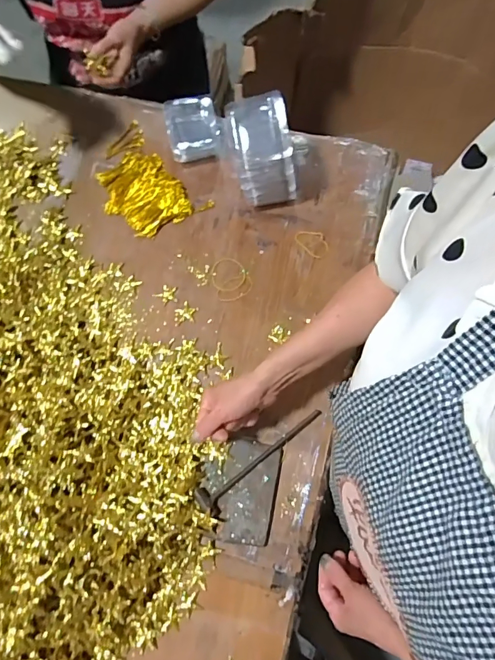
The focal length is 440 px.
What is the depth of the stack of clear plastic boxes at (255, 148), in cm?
65.6
